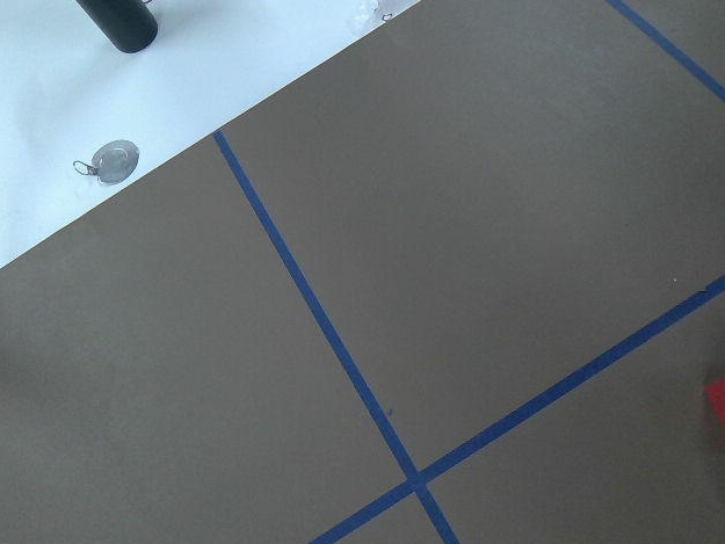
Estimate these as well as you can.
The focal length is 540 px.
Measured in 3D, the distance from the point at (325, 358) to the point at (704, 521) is 11.9 in.
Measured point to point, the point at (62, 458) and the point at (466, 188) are 17.4 in apart.
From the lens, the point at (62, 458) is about 19.1 in away.
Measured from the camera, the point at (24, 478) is 19.1 in away.
